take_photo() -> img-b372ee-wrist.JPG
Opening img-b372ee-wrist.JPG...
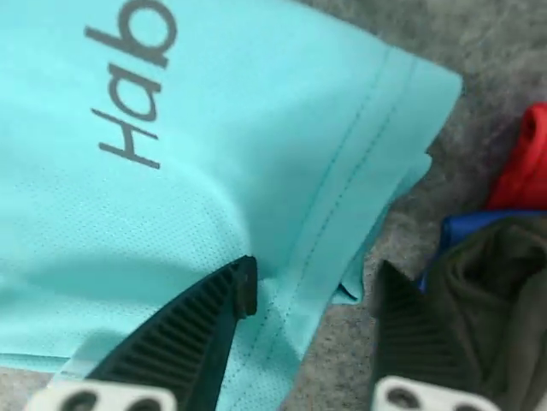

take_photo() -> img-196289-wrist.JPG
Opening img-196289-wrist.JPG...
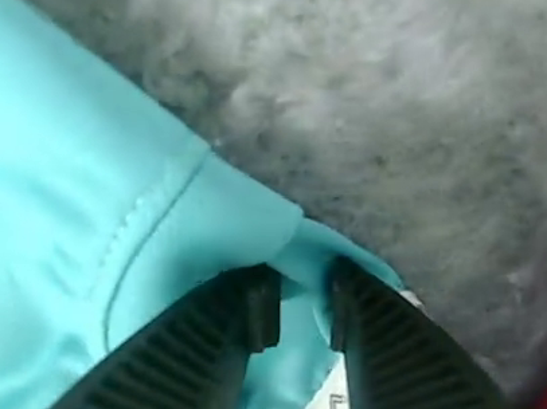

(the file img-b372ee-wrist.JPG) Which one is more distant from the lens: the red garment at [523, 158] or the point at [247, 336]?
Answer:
The point at [247, 336].
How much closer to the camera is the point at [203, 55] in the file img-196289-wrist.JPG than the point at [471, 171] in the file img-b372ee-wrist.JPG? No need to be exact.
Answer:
3 centimeters.
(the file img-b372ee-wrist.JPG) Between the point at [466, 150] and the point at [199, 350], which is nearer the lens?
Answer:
The point at [199, 350].
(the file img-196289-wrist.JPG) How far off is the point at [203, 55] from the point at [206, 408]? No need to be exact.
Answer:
6 centimeters.
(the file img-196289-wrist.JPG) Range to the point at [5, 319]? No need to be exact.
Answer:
13 centimeters.
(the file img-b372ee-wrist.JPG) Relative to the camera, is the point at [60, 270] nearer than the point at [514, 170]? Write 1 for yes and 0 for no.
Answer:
0
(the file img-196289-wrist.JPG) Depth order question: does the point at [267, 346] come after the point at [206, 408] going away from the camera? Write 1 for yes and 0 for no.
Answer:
1
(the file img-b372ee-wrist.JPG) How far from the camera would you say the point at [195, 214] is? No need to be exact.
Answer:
13 centimeters.
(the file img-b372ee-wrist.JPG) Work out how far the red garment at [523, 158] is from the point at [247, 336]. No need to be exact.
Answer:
11 centimeters.
